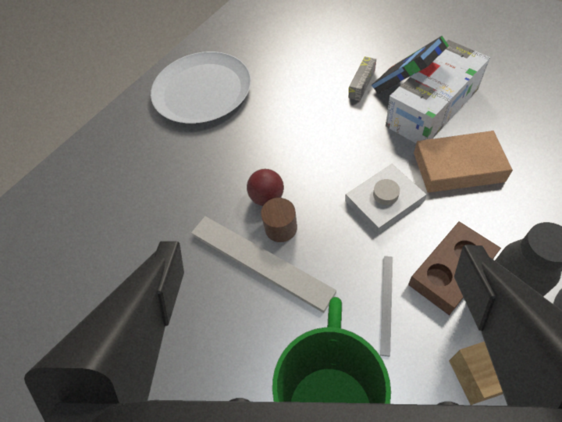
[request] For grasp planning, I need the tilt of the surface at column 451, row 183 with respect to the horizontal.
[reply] 90°
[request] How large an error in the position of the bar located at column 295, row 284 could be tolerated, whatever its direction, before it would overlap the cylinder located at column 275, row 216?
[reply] 1.5 centimeters
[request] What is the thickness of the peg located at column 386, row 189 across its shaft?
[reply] 2.6 centimeters
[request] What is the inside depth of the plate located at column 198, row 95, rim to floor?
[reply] 0.9 centimeters
